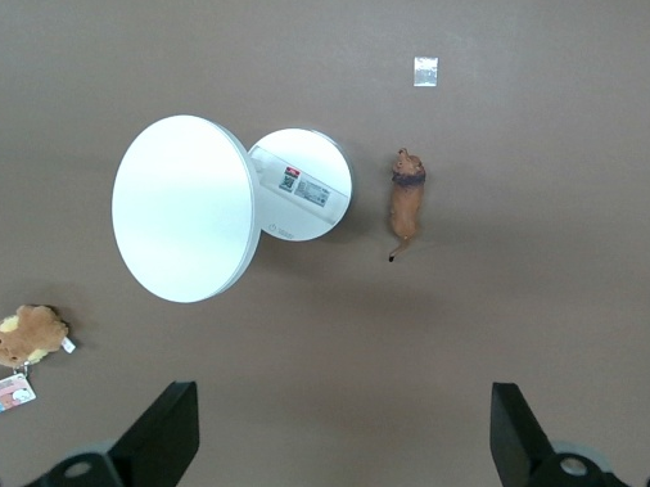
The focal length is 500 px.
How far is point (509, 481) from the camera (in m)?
0.128
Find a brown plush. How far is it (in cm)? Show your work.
Location: (18, 341)
Opposite edges: (12, 316), (40, 358)
Span in pixels = sqrt((40 - 12)^2 + (358 - 316)^2) = 50 px
Real span: about 5.6 cm
Depth = focal length * real span / span in pixels = 500 * 5.6 / 50 = 56.0 cm
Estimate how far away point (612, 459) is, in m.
0.595
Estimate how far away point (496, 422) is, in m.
0.144
